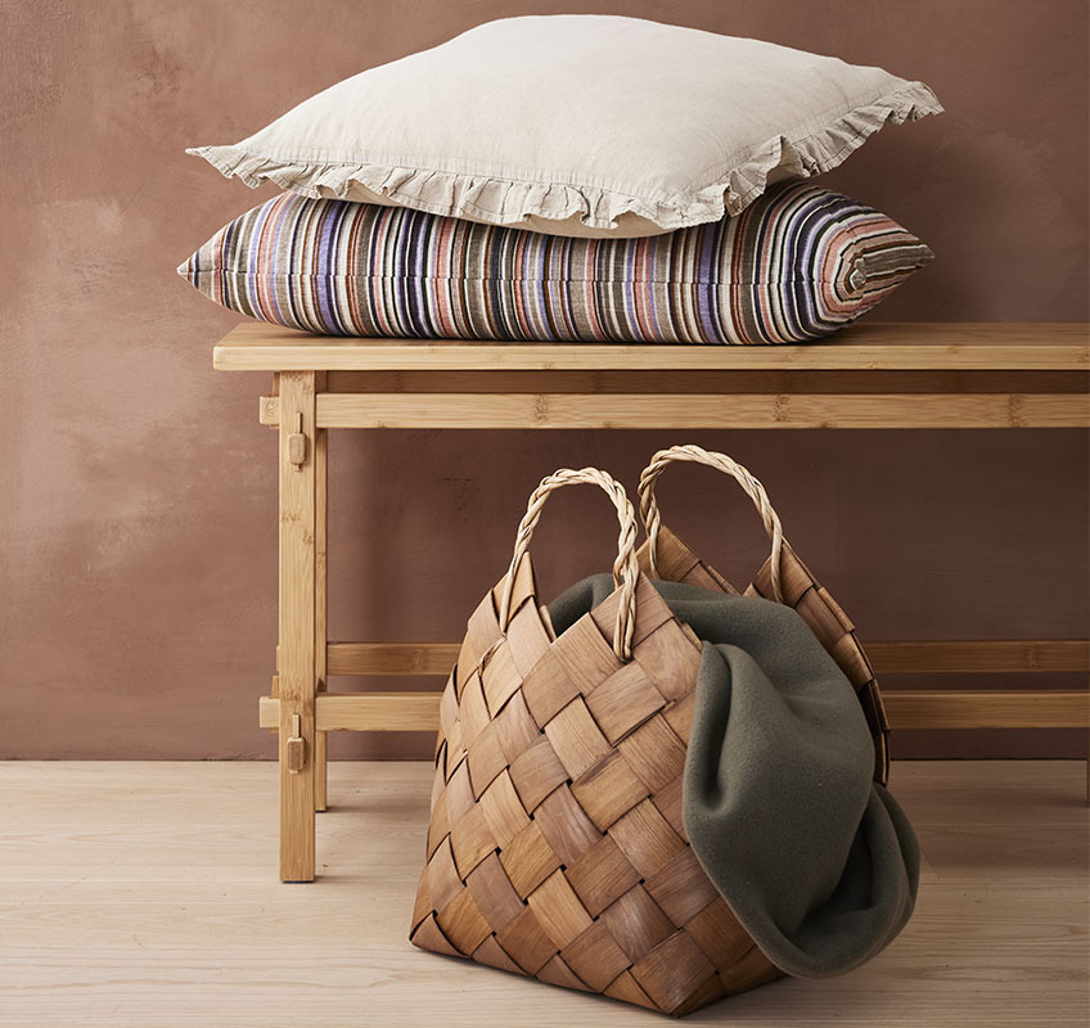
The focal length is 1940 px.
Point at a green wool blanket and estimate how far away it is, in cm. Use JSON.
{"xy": [784, 783], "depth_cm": 138.0}
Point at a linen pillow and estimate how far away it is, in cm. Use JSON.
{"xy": [554, 275], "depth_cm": 162.8}
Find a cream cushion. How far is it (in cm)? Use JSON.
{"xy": [576, 127], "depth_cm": 157.0}
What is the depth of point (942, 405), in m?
1.658
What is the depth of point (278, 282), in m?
1.664
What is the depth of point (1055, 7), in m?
1.943
